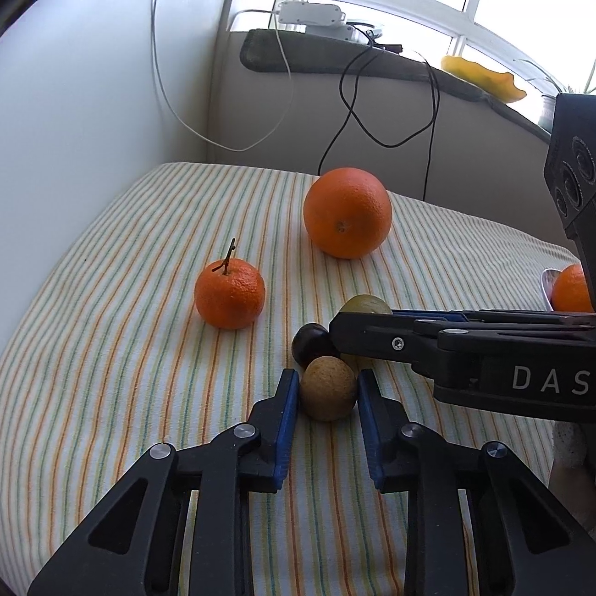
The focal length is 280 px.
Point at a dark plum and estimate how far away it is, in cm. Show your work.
Position in the image: (310, 345)
Edges: (291, 351), (329, 338)
Span in the image = √((329 - 291)² + (351 - 338)²) = 40 px
Real span ≈ 1.9 cm
Depth = focal length × real span / span in the image = 280 × 1.9 / 40 = 13.3 cm
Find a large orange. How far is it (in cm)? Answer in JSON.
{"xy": [346, 212], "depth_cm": 16.8}
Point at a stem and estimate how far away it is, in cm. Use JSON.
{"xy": [226, 263], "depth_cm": 13.0}
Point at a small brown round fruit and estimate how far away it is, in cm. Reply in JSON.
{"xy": [328, 388], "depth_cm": 10.8}
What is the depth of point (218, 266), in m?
0.130
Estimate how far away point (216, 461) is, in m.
0.062
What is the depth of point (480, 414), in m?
0.133
